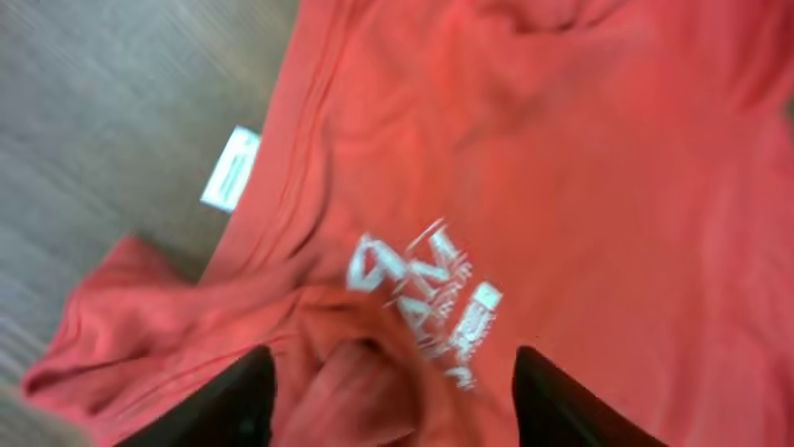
Question: How far is the lettering seen at 422,292 beyond where the jaws currently end, along the gripper axis?
Answer: 99 mm

Question: How far is the white neck label seen at 230,168 beyond where the jaws currently end, along the gripper axis?
Answer: 99 mm

Question: For this frame, decide whether the end effector is aligned with the lettering seen at 422,292 to within 30 mm.
Answer: no

Question: In order to align with the white neck label seen at 230,168, should the arm translate left or right?
Answer: left

